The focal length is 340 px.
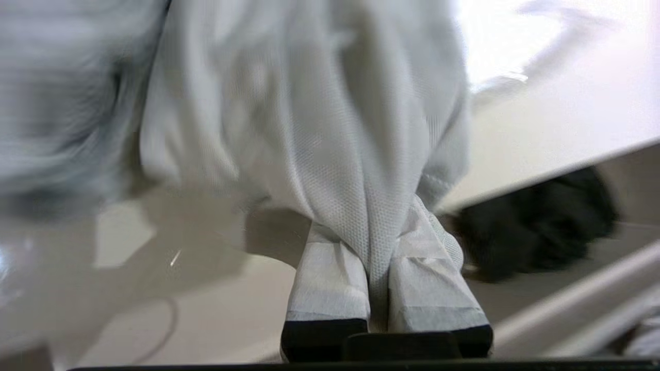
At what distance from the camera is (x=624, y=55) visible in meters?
0.409

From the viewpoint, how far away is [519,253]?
52.7 centimetres

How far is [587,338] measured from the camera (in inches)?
16.38

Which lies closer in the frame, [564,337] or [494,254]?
[564,337]

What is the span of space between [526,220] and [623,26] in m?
0.276

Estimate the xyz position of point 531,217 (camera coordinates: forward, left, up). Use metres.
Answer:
(0.518, -0.312, -0.044)

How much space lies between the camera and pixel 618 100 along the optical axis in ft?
1.351

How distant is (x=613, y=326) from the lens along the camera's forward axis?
1.419 ft

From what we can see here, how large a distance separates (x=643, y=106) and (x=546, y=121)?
191 mm

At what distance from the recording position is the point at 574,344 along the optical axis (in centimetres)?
40.9

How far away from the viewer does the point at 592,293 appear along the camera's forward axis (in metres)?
0.470

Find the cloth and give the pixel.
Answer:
[330,129]

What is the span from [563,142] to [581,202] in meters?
0.211

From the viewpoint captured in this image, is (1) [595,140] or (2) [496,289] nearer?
(1) [595,140]

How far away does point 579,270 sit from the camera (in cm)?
52.0

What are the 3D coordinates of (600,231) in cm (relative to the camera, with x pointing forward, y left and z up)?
(53.3, -43.4, -6.8)

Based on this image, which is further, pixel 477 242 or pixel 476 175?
pixel 477 242

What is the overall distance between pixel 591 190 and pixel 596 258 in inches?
4.65
